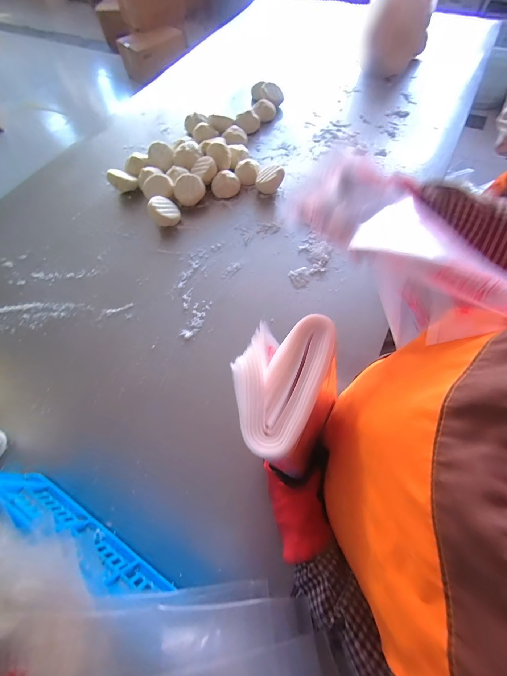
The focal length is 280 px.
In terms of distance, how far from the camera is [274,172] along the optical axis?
72.3 cm

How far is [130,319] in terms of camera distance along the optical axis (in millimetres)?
604

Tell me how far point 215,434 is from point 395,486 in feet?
1.36

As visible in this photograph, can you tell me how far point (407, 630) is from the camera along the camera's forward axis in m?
0.16

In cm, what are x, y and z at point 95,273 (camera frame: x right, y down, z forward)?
(-37.1, -15.2, 67.0)

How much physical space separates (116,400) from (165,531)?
23.8cm

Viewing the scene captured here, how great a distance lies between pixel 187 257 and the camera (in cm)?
67.4

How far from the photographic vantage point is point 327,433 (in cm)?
37.3

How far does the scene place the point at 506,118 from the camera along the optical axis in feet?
1.89

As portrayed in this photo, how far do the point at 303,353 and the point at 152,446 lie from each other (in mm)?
380

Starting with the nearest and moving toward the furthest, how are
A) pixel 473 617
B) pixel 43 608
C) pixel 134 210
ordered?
pixel 473 617 < pixel 43 608 < pixel 134 210

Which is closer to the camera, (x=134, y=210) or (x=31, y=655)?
(x=31, y=655)

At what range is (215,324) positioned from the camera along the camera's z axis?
0.59 meters

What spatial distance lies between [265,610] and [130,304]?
1.838 feet

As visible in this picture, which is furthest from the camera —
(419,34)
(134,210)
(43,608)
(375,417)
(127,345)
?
(419,34)

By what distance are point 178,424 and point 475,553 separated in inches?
19.23

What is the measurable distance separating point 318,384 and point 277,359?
0.155ft

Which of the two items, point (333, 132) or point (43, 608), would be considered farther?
point (333, 132)

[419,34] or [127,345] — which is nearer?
[127,345]

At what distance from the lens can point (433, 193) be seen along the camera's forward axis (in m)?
0.34

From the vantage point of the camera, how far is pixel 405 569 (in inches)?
6.62

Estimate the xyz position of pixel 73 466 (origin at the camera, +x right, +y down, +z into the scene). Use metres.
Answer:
(-0.306, 0.219, 0.484)

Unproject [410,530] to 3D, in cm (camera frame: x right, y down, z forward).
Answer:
(9.4, 11.5, 17.0)
